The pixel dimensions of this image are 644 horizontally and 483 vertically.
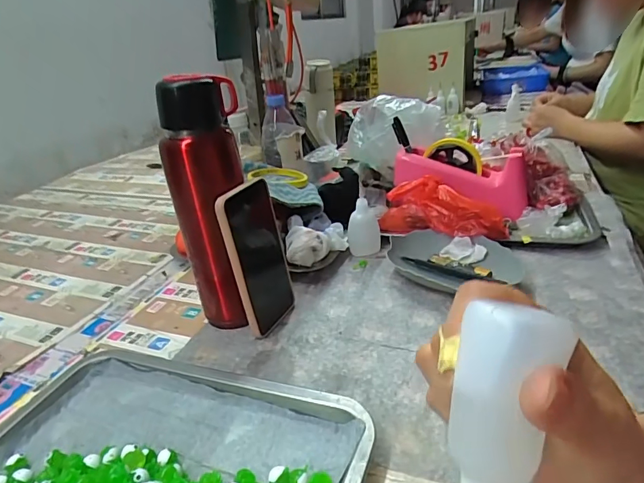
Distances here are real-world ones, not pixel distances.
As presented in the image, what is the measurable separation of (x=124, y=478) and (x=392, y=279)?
1.153 ft

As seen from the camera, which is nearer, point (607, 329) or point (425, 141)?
point (607, 329)

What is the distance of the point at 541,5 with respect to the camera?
7.477 ft

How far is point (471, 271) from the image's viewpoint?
51.9 cm

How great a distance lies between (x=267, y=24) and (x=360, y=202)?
39.7 centimetres

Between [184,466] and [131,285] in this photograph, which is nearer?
[184,466]

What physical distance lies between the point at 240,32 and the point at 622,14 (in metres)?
0.93

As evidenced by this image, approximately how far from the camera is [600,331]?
42.3 cm

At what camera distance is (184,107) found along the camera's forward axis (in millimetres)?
413

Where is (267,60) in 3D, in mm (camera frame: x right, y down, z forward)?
(-98, -323, 777)

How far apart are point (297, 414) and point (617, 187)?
36.71 inches

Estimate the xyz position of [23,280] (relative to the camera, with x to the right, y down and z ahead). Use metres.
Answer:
(-0.446, 0.058, 0.651)

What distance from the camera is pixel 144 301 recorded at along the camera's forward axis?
570 millimetres

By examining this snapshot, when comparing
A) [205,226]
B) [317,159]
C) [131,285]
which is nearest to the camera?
[205,226]

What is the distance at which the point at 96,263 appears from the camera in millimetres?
684

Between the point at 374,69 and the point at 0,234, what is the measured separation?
4.367ft

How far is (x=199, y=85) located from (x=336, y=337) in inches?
11.27

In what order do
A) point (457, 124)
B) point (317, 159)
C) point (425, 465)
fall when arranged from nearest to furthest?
point (425, 465) → point (317, 159) → point (457, 124)

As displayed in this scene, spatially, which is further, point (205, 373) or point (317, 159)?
point (317, 159)

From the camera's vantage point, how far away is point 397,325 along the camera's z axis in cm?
46.9

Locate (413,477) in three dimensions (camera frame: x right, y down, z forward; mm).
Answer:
(66, 171, 315)

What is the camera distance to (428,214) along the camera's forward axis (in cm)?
59.0

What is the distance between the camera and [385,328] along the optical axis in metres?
0.47
